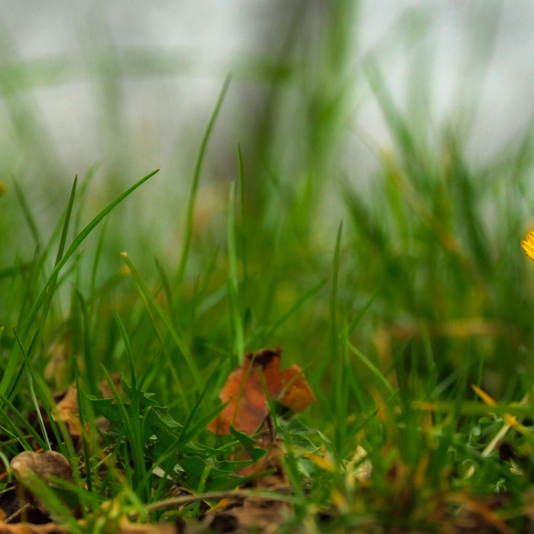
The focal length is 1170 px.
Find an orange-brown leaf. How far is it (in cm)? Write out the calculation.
Location: (259, 392)
Opposite edges: (209, 425), (300, 368)
Apparent size = √((300 − 209)² + (425 − 368)²) = 107 px
Real size ≈ 3.2 cm
Depth = focal length × real size / apparent size = 1170 × 3.2 / 107 = 35.0 cm
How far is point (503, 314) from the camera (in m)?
0.470
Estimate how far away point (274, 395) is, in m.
0.345
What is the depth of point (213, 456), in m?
0.322
